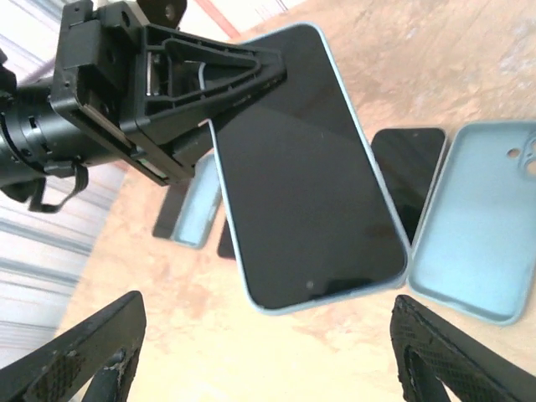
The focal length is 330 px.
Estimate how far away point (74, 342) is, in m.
0.07
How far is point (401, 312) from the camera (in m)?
0.08
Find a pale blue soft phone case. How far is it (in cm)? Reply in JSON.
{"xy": [475, 247], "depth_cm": 24.0}
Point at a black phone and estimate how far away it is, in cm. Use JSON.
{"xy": [408, 154], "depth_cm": 30.0}
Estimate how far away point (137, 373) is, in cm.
44.0
